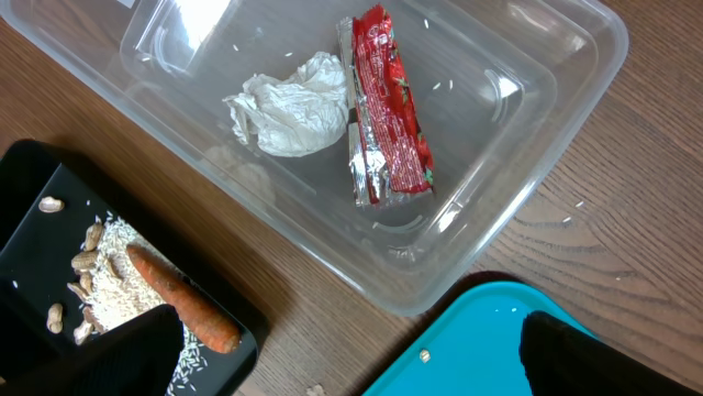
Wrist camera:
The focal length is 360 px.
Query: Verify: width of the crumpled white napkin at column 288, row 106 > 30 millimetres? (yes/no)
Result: Yes
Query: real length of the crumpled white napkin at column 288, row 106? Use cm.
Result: 8.7 centimetres
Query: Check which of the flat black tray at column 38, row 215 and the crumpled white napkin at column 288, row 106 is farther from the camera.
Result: The flat black tray
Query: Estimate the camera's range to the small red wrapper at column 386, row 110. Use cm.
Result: 23.8 centimetres
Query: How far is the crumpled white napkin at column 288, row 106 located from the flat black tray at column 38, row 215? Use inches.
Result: 10.8 inches
